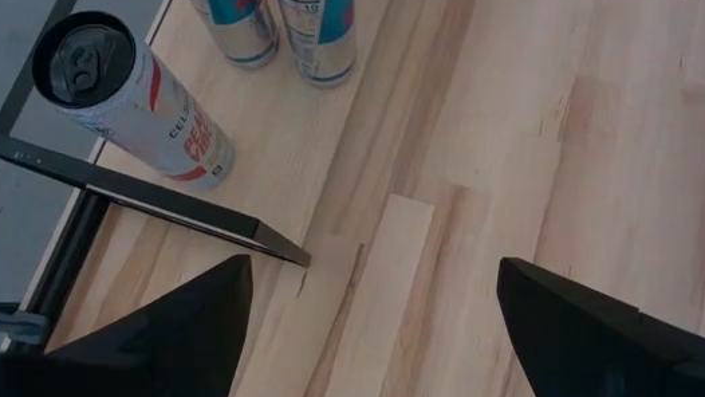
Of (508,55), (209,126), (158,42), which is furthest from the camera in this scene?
(508,55)

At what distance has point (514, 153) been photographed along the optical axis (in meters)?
0.397

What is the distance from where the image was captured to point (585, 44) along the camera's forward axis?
1.375ft

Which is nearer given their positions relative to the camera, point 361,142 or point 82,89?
point 82,89

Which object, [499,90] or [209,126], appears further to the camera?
[499,90]

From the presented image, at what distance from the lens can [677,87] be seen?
403mm

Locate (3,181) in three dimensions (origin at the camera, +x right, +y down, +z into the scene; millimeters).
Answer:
(-1090, -52, 1329)

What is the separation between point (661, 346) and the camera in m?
0.064

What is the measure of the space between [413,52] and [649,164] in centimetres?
23.7

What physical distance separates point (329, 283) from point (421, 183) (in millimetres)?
122

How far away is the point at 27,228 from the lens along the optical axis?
1286mm

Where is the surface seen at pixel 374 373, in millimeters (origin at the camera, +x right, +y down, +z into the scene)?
(18, 146, 358)

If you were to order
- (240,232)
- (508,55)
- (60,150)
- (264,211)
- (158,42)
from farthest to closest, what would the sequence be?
(60,150) > (508,55) > (158,42) > (264,211) > (240,232)

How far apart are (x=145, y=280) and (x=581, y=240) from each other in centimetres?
38.7

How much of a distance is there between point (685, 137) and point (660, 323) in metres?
0.411

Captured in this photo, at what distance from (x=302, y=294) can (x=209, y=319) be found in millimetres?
309

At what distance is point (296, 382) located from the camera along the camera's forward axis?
0.359 metres

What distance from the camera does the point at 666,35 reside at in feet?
1.368

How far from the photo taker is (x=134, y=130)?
23.8 cm

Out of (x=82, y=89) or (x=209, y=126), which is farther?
(x=209, y=126)

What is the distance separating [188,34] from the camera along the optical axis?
0.395 meters

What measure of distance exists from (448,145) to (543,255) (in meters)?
0.127

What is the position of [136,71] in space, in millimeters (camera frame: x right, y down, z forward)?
(-108, -63, 216)
